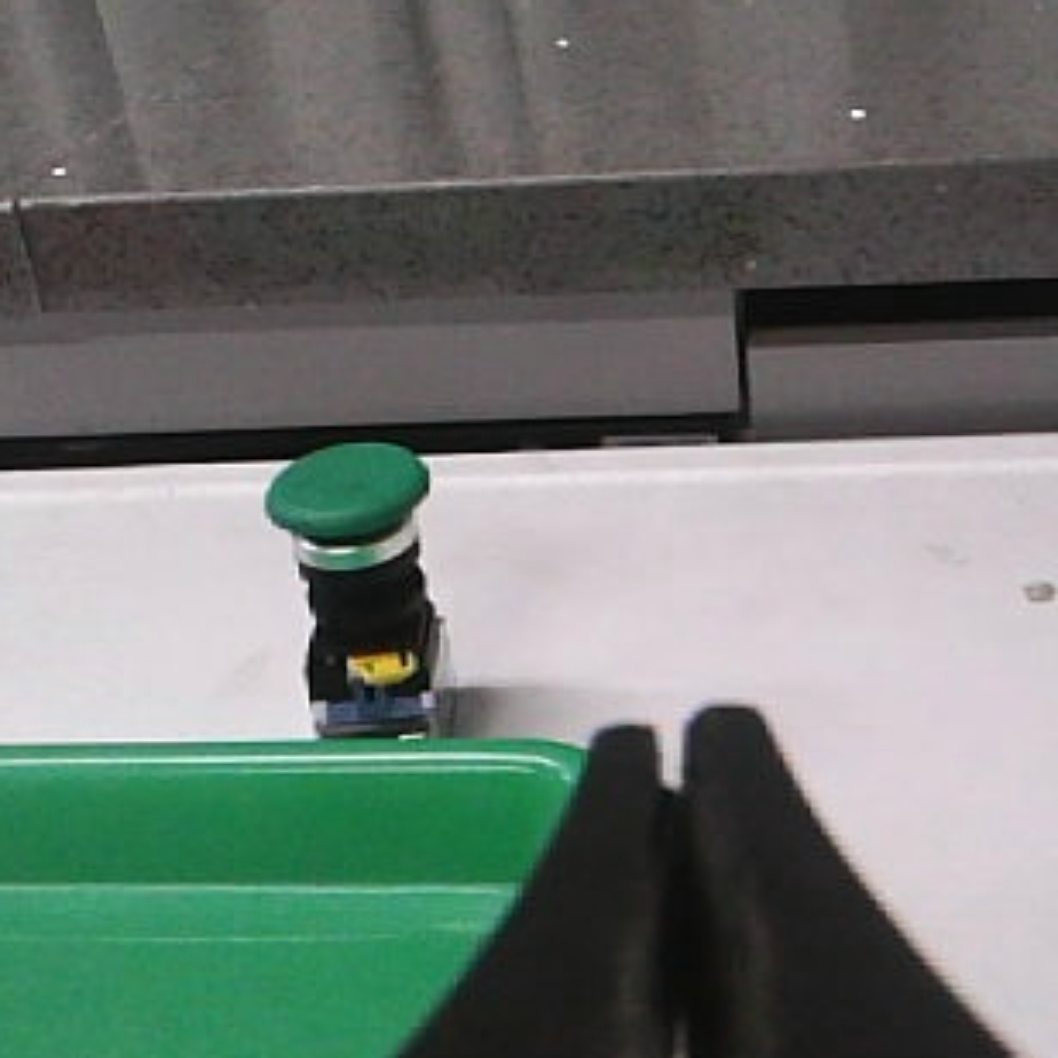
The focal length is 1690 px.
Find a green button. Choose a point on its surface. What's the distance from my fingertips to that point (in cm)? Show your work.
Where the fingertips would meet: pixel (705, 847), depth ≈ 11.7 cm
Green button: pixel (348, 492), depth ≈ 39.1 cm
Forward = object depth - fingertip depth = 39.1 - 11.7 = 27.4 cm
Right of the fingertips ≈ -7.5 cm
Down from the fingertips ≈ -0.6 cm
Distance = √(forward² + right² + down²) = √(27.4² + (-7.5)² + (-0.6)²) = 28.4 cm
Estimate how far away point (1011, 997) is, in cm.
34.1
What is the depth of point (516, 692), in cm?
44.7
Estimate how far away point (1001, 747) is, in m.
0.410
